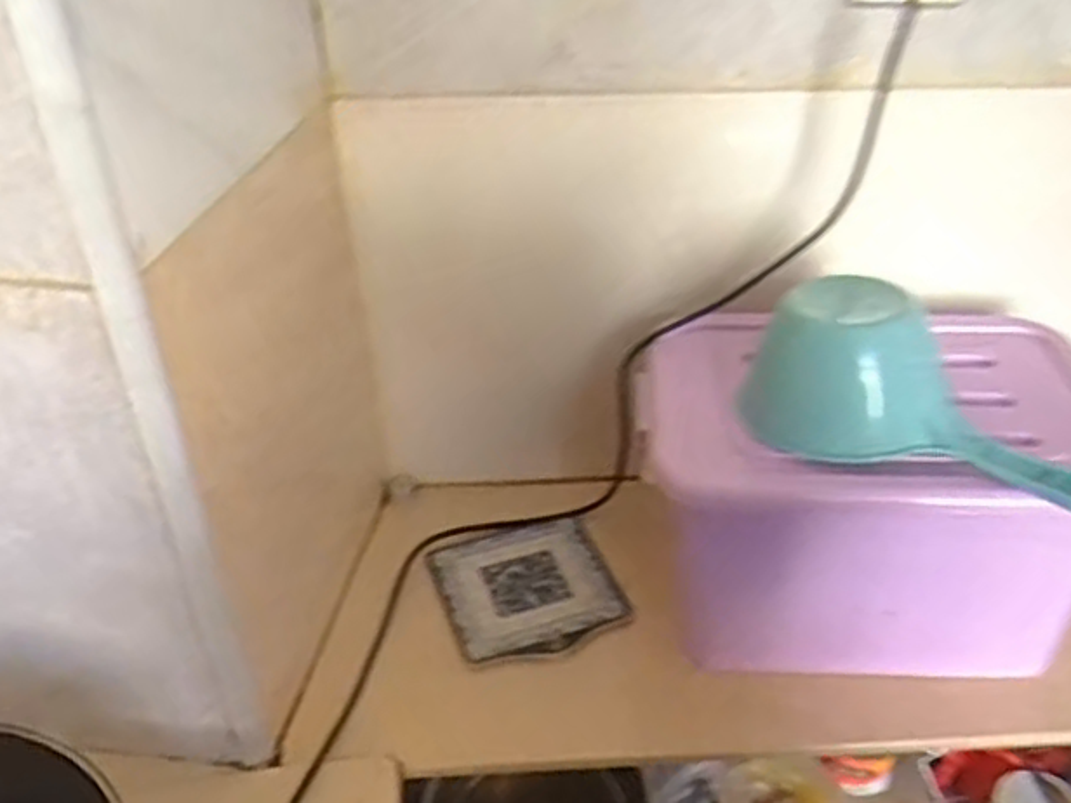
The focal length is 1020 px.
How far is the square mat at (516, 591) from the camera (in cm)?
89.8
